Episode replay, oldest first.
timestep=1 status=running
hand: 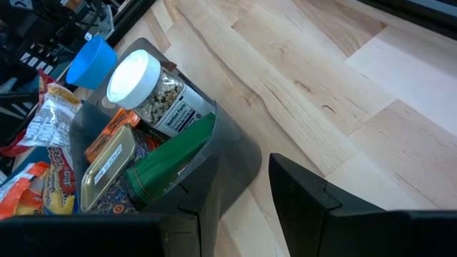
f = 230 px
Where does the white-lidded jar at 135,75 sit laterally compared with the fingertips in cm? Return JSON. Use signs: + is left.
{"left_cm": 7.4}
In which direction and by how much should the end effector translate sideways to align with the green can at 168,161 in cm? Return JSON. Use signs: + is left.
{"left_cm": 5.0}
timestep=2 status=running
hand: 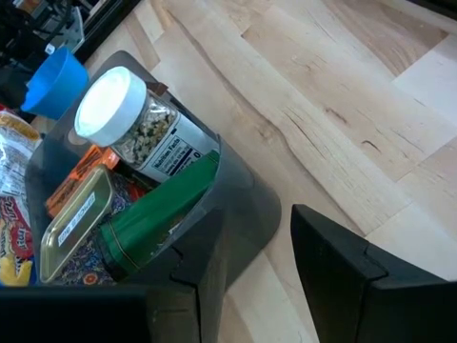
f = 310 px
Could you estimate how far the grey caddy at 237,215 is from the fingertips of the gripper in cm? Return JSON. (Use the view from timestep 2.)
{"answer_cm": 5.4}
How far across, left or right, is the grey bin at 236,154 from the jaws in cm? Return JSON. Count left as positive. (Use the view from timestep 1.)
{"left_cm": 0.5}
